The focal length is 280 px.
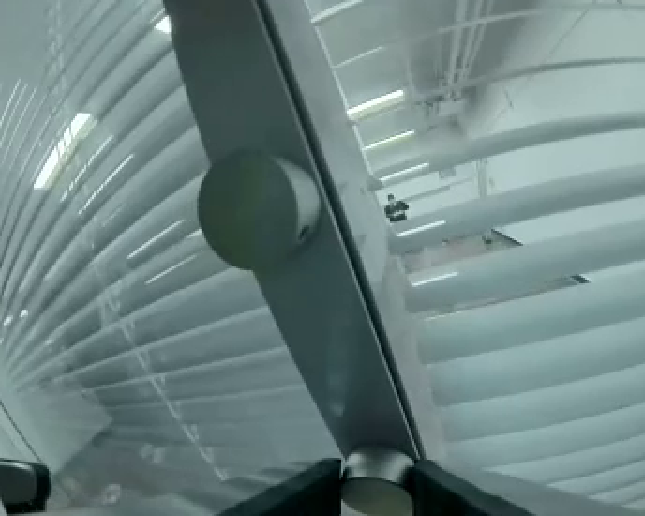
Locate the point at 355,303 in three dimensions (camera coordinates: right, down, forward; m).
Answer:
(0.010, 0.014, 0.086)

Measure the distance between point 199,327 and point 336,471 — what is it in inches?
4.36

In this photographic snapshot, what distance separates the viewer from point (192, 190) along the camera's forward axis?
14.1 cm

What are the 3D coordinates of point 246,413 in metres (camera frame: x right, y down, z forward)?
(-0.052, 0.095, 0.162)

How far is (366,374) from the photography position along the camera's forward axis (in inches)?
3.94

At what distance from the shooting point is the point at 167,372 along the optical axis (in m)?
0.179

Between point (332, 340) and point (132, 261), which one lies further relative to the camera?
point (132, 261)

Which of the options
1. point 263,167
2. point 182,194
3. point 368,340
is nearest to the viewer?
point 263,167

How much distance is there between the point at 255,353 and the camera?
0.483 ft

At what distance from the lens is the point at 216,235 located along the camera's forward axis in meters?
0.081

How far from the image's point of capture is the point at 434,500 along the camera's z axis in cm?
6.6

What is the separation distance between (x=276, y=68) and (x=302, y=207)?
2.09 inches

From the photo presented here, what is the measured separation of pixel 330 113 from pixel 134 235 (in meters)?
0.133

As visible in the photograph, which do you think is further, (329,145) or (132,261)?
(132,261)

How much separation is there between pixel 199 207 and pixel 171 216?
0.081 metres

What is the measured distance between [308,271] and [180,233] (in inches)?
3.71

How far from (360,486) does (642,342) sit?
132 millimetres

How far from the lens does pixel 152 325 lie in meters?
0.173

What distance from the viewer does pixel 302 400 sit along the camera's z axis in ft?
0.475

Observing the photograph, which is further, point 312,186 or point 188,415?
point 188,415

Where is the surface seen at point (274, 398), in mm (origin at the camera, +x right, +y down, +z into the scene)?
(-30, 79, 151)

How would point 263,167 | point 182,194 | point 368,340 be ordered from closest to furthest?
point 263,167 → point 368,340 → point 182,194

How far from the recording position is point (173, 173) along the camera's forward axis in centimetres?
14.3
